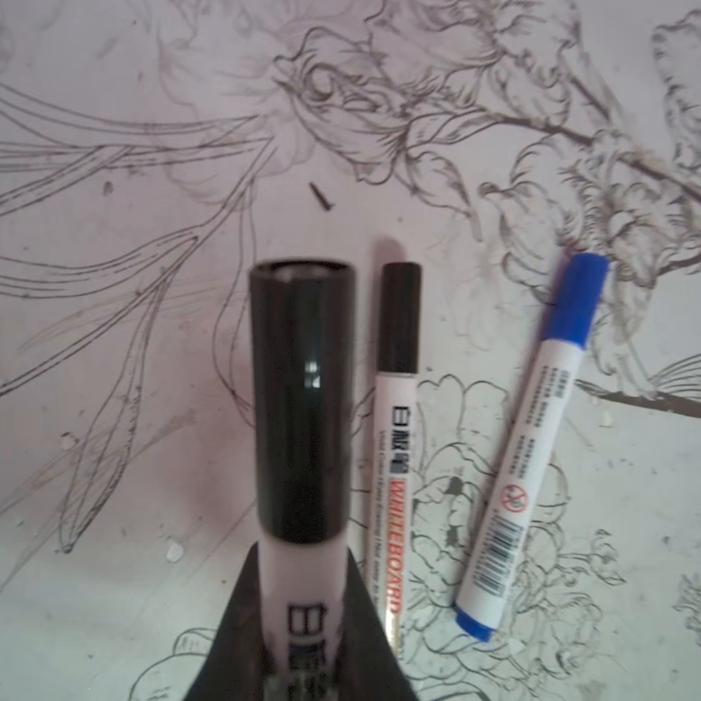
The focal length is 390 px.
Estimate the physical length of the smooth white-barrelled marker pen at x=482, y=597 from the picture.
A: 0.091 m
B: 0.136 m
B
